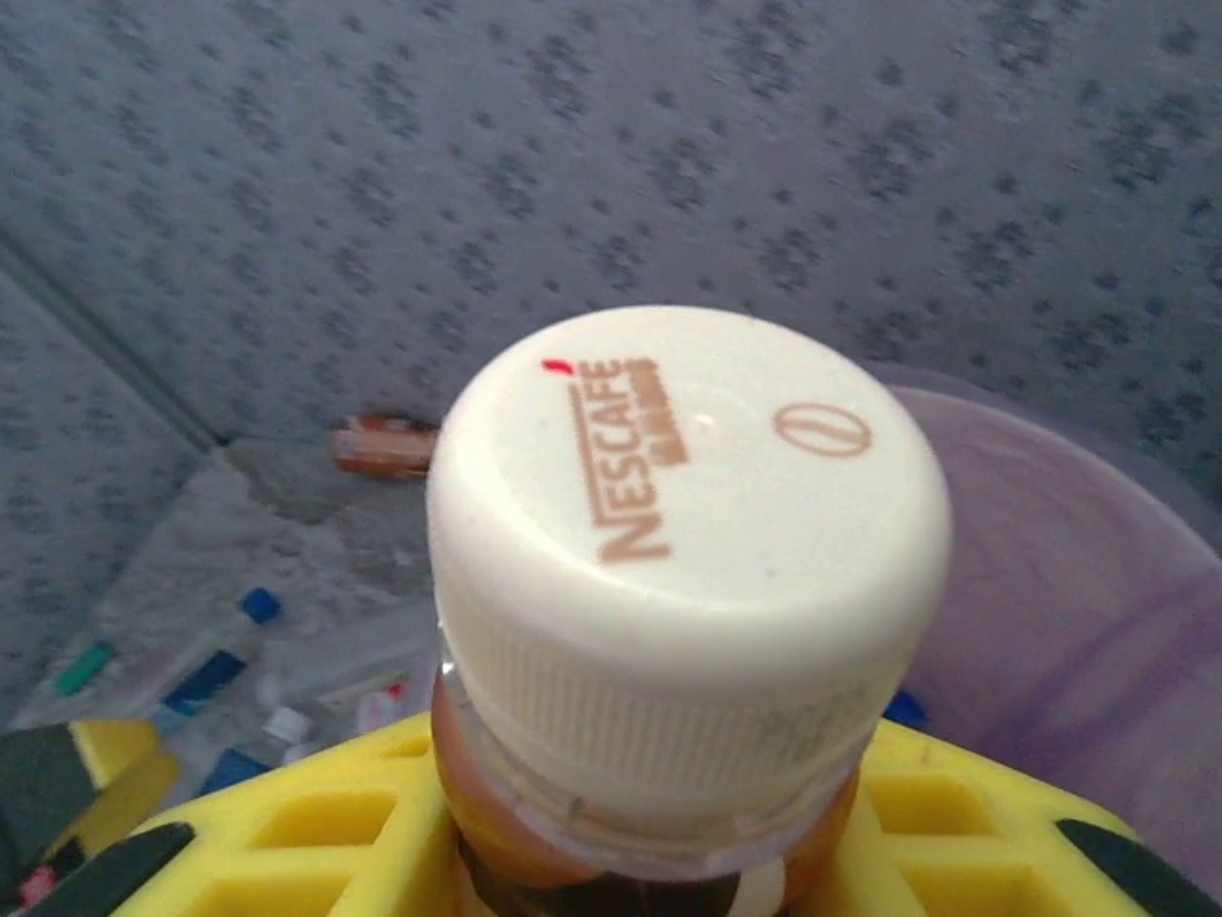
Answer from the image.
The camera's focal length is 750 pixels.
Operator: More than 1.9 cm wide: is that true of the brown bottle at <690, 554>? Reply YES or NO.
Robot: YES
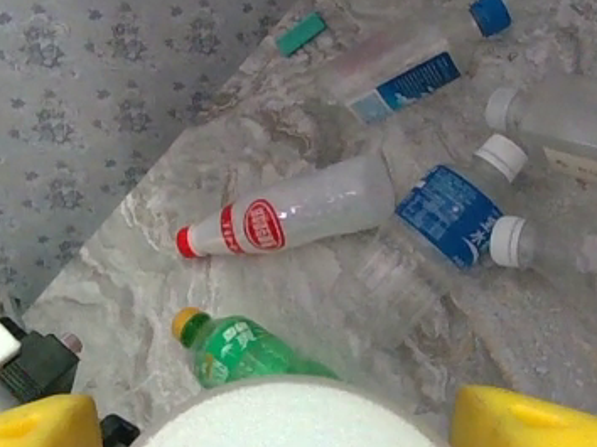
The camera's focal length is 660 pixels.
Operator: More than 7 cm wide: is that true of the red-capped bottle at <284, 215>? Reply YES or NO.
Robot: NO
